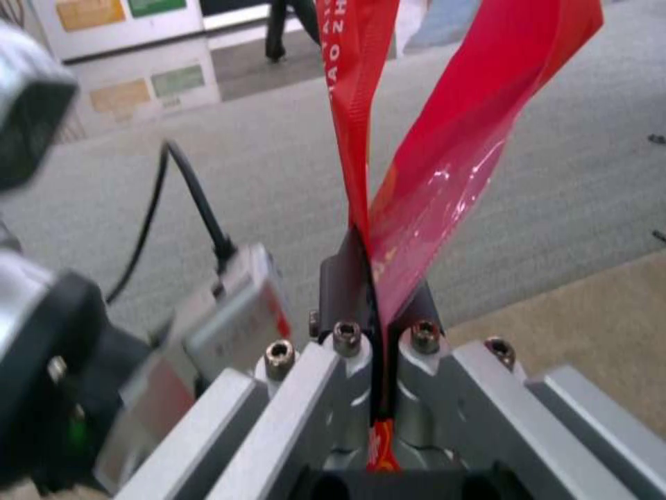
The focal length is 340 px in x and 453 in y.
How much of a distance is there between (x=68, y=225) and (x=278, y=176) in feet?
2.758

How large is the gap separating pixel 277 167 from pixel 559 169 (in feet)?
3.284

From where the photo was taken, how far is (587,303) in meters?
0.680

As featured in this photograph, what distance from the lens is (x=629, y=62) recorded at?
5.433 feet

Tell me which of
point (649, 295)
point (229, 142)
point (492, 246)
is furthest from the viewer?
point (229, 142)

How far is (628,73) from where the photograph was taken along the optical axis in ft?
5.091

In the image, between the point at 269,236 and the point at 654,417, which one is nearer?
the point at 654,417

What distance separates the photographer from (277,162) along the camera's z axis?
4.514ft

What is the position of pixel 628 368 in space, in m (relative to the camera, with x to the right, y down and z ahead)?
(0.513, 0.154, 0.571)

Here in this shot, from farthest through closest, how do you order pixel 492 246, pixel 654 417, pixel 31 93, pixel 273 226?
pixel 273 226 > pixel 492 246 > pixel 654 417 > pixel 31 93

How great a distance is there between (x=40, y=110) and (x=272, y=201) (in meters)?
1.083

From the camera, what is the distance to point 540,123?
4.373 ft

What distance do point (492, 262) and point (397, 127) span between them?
811 millimetres

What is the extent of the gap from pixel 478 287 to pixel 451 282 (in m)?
0.059

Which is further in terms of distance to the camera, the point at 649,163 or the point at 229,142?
the point at 229,142

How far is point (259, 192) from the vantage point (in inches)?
48.80

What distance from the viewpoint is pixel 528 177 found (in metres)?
1.068

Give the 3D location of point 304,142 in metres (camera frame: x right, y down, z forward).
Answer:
(-0.127, -0.362, 1.503)

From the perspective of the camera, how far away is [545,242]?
83.5 cm

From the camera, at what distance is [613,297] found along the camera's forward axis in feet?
2.227

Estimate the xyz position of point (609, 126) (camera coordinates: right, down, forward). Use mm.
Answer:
(1029, -345, 1221)

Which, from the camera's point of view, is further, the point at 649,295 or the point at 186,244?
the point at 186,244

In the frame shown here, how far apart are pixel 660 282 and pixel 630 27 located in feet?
7.111
